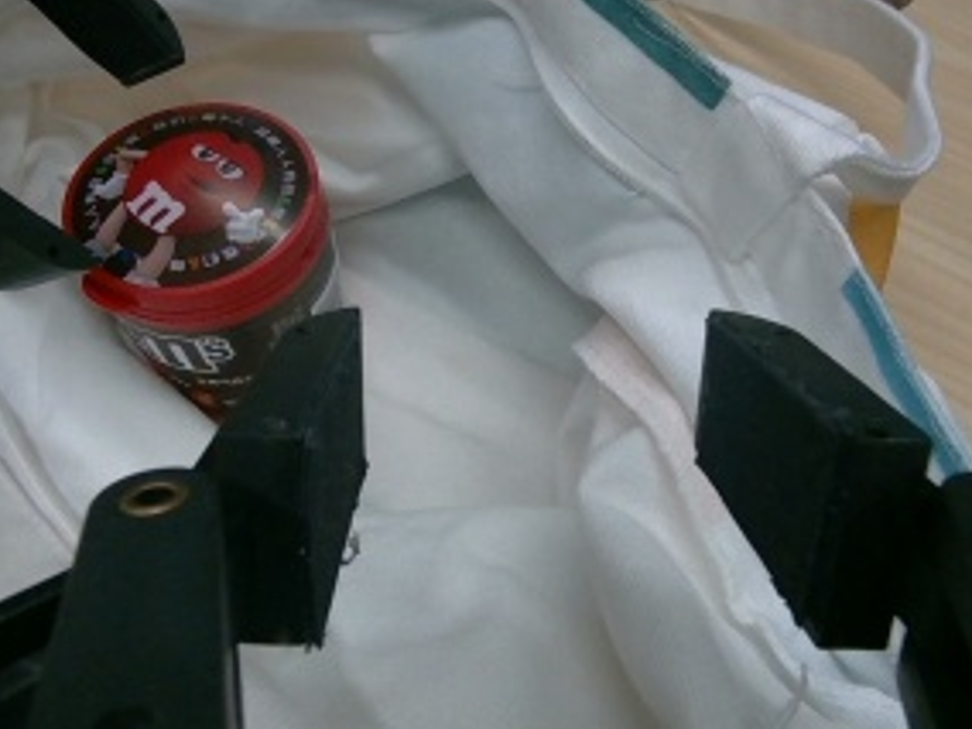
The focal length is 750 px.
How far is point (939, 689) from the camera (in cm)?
6.5
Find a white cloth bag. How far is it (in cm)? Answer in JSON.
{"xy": [586, 186], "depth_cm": 20.1}
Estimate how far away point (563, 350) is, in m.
0.25
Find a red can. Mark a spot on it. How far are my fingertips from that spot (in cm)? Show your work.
Where the fingertips would meet: pixel (526, 361), depth ≈ 11.2 cm
Red can: pixel (193, 207), depth ≈ 18.3 cm
Forward = object depth - fingertip depth = 18.3 - 11.2 = 7.1 cm
Right of the fingertips ≈ -7.6 cm
Down from the fingertips ≈ -3.4 cm
Distance = √(forward² + right² + down²) = √(7.1² + (-7.6)² + (-3.4)²) = 10.9 cm
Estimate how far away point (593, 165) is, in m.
0.20
